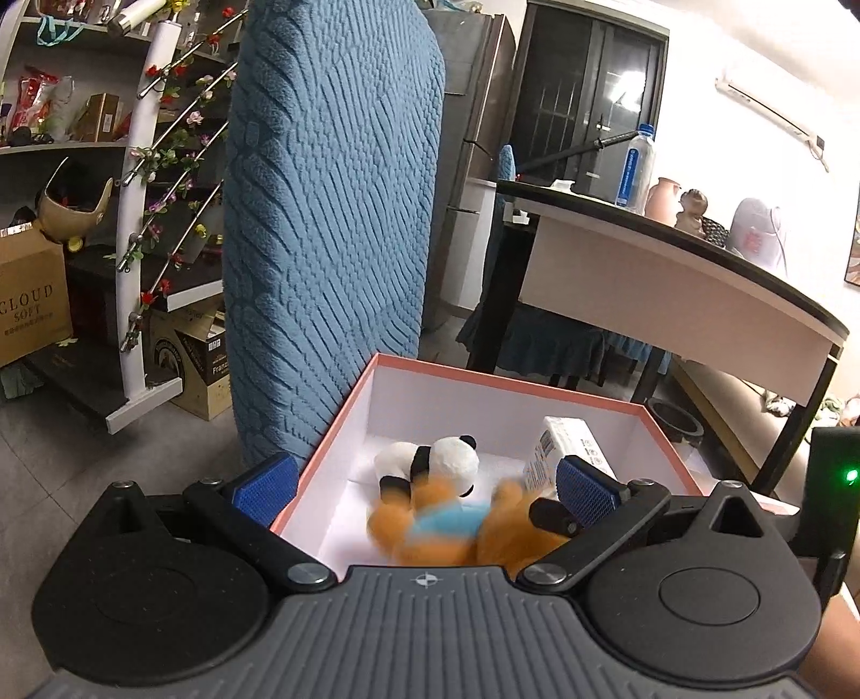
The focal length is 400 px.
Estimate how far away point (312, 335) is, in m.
0.262
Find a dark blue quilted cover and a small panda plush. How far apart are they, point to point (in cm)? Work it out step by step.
Dark blue quilted cover: pixel (336, 112), depth: about 22.4 cm
Small panda plush: pixel (452, 457), depth: about 38.1 cm
Offset across the image: about 26.9 cm
Depth offset = 38.1 - 22.4 = 15.7 cm
Distance = sqrt(offset across the image^2 + depth offset^2) = sqrt(26.9^2 + 15.7^2) = 31.1 cm
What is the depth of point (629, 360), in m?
1.897
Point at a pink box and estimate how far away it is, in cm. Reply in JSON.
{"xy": [401, 399], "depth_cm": 46.5}
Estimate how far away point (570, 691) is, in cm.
3.5
